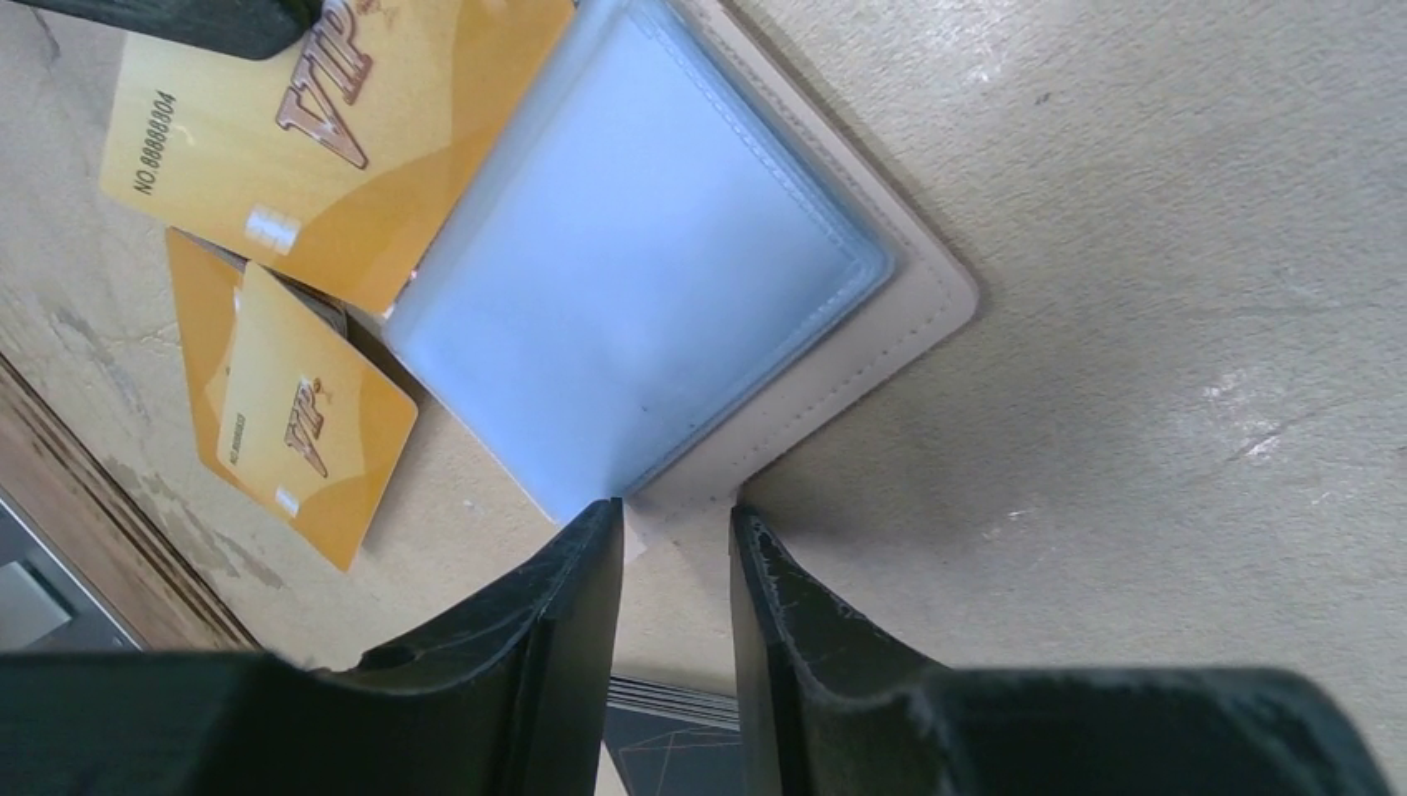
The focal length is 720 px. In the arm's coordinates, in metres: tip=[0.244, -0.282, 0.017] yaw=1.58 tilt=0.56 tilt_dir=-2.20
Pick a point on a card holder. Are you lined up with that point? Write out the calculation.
Card holder: at (652, 257)
Going straight down, the gripper lands at: (693, 501)
Offset right in the image ≈ -0.004 m
Offset up in the image ≈ 0.055 m
Image right, in the arm's axes = (cos(yaw), sin(yaw)) = (cos(1.58), sin(1.58)) = (-0.009, 1.000)
Image up, in the arm's axes = (-sin(yaw), cos(yaw)) = (-1.000, -0.009)
Move = offset right × image right + offset up × image up = -0.004 × (-0.009, 1.000) + 0.055 × (-1.000, -0.009) = (-0.055, -0.004) m
Target = tip + move = (0.244, -0.282) + (-0.055, -0.004) = (0.189, -0.286) m
Length of the move = √((-0.055)² + (-0.004)²) = 0.055 m
Lined up (within 0.02 m)? 0.055 ≥ 0.02, so no
